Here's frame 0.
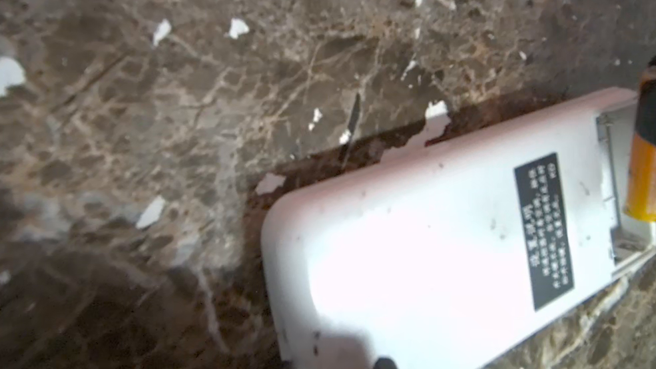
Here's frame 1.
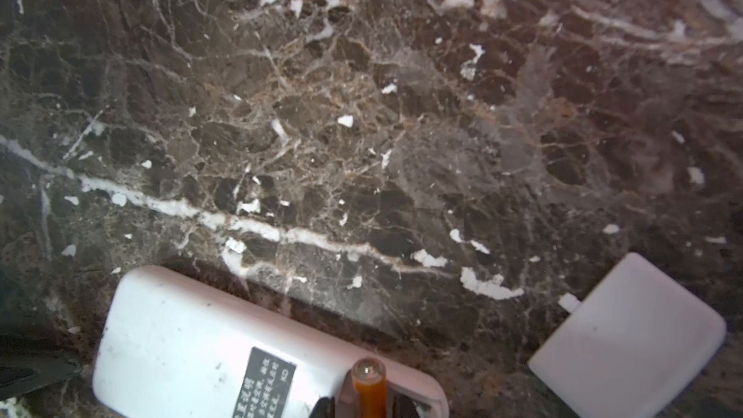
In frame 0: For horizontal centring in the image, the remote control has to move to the left.
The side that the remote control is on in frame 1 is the left.
